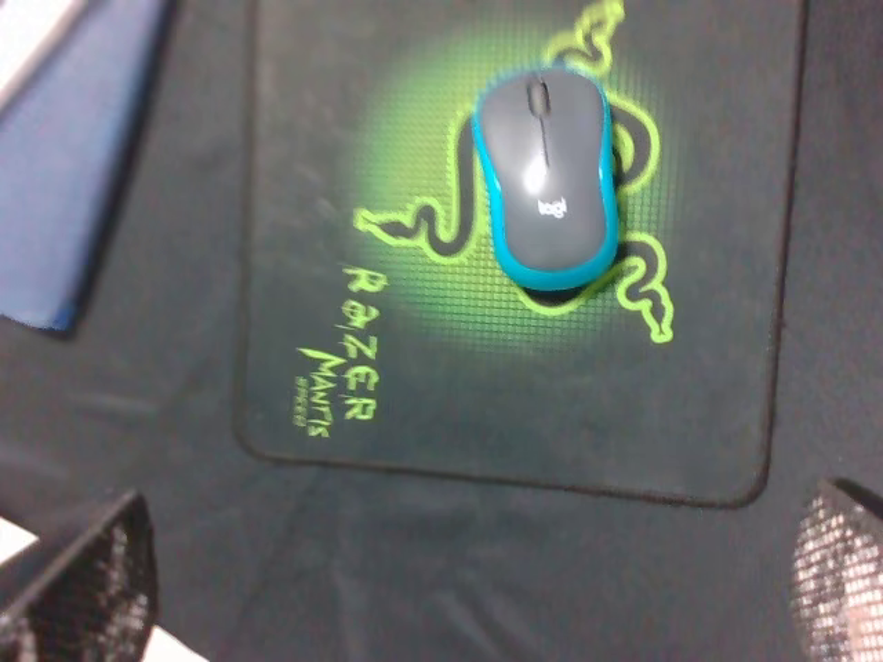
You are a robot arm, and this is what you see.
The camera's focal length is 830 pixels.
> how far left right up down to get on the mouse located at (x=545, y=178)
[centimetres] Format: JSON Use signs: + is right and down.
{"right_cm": 4.2, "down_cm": -0.1}
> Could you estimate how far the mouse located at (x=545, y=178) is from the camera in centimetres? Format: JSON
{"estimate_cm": 35.1}
